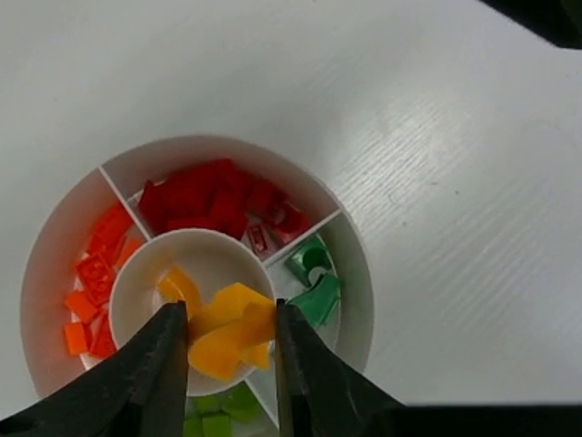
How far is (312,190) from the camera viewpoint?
0.255 m

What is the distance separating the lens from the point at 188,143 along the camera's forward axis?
0.248 meters

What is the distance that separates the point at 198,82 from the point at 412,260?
6.36 inches

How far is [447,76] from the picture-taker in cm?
34.9

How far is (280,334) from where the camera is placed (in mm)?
123

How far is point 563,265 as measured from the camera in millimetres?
340

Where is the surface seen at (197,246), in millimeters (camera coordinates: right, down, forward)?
(-36, 11, 218)

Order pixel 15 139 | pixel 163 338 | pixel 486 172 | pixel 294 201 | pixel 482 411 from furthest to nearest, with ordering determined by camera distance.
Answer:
1. pixel 486 172
2. pixel 15 139
3. pixel 294 201
4. pixel 163 338
5. pixel 482 411

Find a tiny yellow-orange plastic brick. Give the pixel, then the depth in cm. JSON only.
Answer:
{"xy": [224, 350], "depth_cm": 14.6}

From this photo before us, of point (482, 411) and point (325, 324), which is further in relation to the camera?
point (325, 324)

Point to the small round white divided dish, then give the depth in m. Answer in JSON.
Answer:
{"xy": [50, 262], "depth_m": 0.240}

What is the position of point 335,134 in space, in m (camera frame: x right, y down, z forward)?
(0.025, -0.049, 0.338)

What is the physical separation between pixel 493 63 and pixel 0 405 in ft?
1.138

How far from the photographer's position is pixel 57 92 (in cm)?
32.7

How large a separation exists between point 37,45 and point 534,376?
1.135 feet

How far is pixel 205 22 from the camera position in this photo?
34.0 cm

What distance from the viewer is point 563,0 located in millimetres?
88

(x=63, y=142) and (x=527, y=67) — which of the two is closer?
(x=63, y=142)

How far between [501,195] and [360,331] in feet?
0.455
